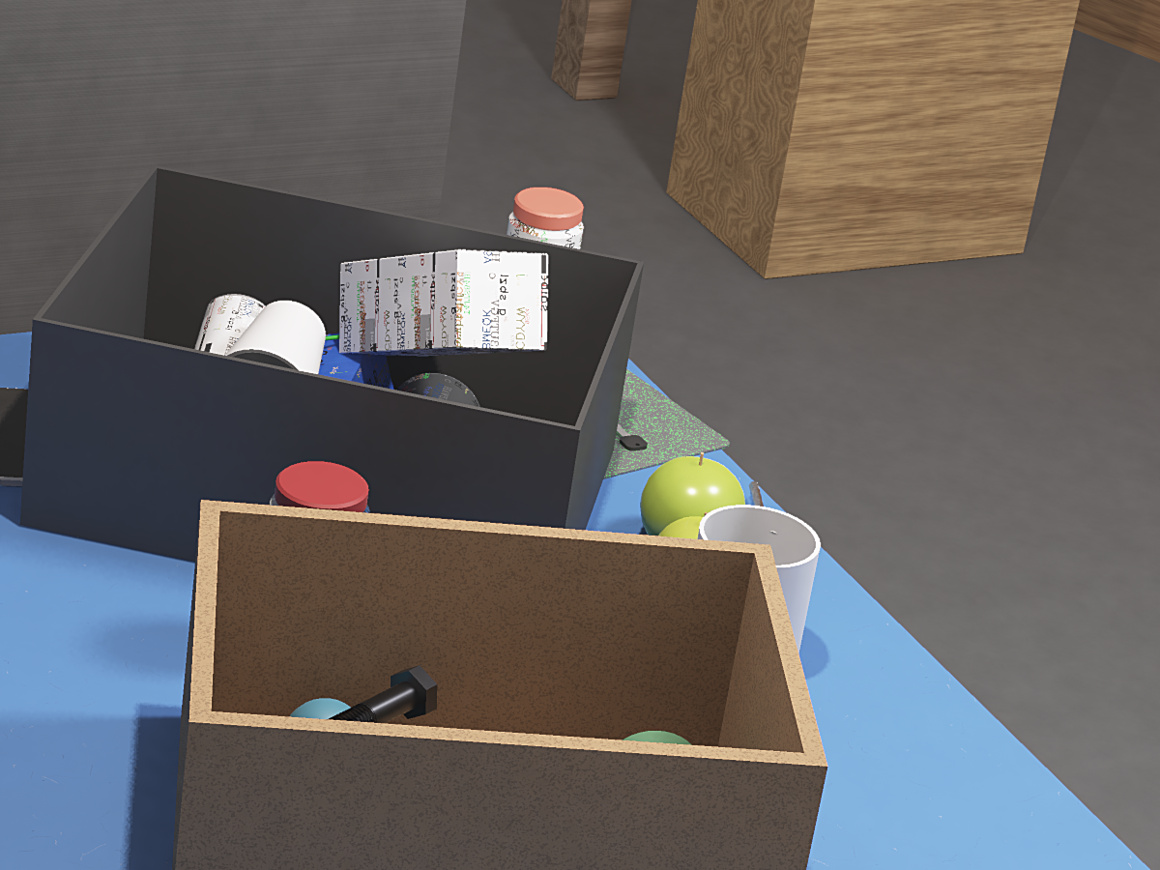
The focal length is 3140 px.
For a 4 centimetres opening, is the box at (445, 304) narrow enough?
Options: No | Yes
No
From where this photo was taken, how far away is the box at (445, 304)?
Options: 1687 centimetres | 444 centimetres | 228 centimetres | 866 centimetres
228 centimetres
